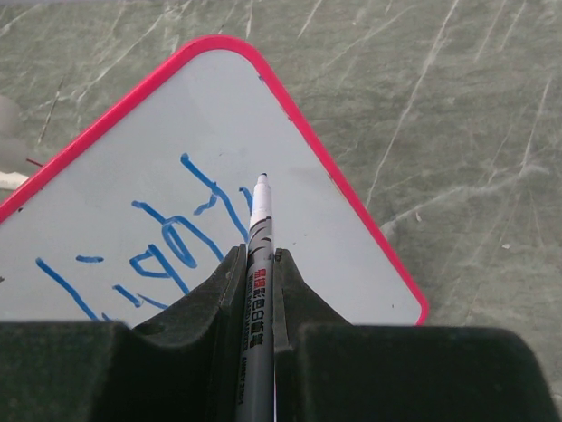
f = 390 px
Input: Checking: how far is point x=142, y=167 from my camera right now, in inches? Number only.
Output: 7.1
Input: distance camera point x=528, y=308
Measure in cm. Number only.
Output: 32.8
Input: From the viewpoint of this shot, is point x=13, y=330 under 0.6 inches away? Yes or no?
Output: no
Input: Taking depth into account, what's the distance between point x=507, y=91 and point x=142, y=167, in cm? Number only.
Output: 35.8
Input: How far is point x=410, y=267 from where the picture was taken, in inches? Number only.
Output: 14.2
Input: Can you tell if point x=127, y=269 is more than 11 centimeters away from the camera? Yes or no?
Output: yes
